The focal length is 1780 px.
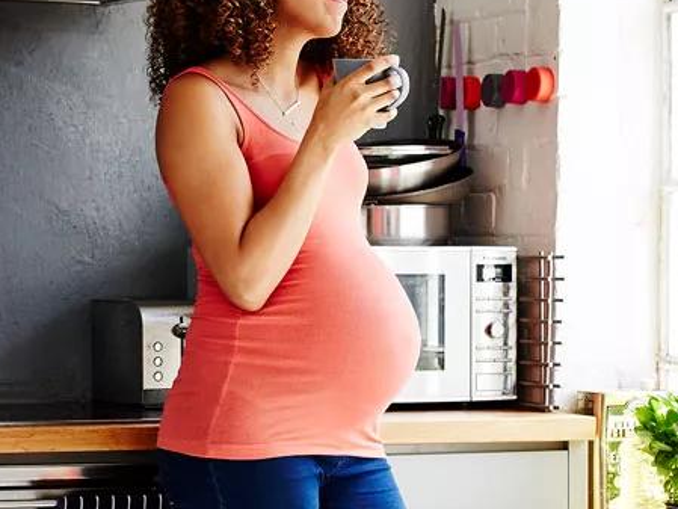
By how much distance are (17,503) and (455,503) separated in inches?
31.0

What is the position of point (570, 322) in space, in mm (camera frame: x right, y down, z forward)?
(456, 134, 3492)

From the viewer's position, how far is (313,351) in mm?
2397

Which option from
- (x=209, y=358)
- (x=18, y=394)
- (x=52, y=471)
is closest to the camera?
(x=209, y=358)

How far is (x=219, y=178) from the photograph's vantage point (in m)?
2.35

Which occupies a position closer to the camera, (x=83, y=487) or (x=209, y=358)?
(x=209, y=358)

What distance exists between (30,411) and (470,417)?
835mm

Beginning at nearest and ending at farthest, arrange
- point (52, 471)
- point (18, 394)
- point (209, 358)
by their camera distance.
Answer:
point (209, 358) < point (52, 471) < point (18, 394)

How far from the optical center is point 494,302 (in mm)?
3424

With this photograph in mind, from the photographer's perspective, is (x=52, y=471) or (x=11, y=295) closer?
(x=52, y=471)

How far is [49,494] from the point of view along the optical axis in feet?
9.89

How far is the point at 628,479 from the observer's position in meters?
3.33

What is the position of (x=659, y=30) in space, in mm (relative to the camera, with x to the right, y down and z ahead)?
(645, -451, 3559)

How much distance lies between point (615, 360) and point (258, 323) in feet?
4.29

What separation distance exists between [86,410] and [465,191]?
88 centimetres

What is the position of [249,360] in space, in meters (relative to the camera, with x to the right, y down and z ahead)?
(-0.12, 0.14, 2.40)

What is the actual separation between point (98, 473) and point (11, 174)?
2.73 ft

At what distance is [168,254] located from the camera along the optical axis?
12.2ft

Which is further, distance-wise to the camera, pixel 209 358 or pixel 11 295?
pixel 11 295

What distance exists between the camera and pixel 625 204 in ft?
11.6

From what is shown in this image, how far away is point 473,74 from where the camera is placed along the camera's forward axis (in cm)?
378

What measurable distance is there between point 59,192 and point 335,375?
141 cm

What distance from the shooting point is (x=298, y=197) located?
234 centimetres
